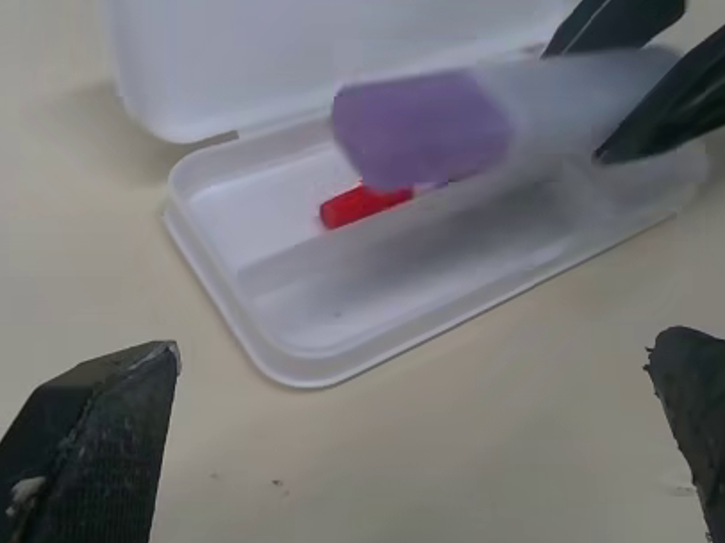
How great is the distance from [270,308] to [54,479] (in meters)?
0.15

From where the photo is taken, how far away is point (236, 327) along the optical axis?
0.690 feet

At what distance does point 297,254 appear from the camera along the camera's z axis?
22.9 centimetres

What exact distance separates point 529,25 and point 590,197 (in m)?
0.08

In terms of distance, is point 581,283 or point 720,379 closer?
point 720,379

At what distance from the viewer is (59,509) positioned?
63 millimetres

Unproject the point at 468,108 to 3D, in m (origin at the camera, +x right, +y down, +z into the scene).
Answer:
(0.025, -0.038, 0.168)

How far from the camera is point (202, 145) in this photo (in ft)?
0.84

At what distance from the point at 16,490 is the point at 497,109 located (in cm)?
13.9

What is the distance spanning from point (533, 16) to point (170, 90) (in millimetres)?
156

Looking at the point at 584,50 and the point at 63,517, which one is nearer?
the point at 63,517

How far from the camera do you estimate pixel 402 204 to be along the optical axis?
248 millimetres

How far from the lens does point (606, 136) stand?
19.4cm

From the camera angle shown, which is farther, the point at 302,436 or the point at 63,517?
the point at 302,436

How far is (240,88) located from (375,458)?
125 mm

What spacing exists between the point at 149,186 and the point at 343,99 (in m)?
0.10

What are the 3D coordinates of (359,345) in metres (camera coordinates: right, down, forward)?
(-0.001, 0.022, 0.210)

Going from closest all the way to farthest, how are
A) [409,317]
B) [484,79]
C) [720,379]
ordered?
[720,379] → [484,79] → [409,317]

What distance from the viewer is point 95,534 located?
70mm

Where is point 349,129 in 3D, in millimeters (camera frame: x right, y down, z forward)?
(-3, -32, 163)

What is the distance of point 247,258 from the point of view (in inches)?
8.87

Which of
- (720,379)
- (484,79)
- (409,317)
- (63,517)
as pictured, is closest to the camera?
(63,517)

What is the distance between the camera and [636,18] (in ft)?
0.74
